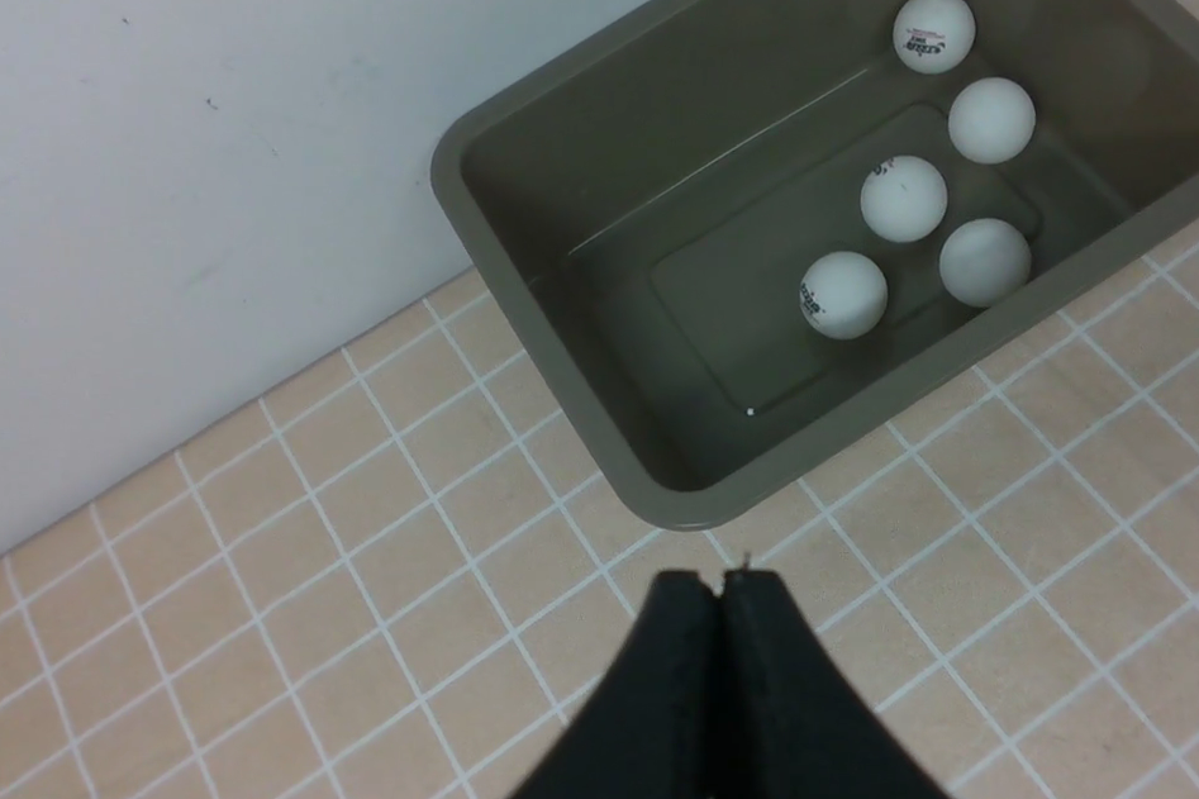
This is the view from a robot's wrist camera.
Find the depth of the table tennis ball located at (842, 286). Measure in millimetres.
513
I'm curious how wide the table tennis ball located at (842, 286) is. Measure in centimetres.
3.9
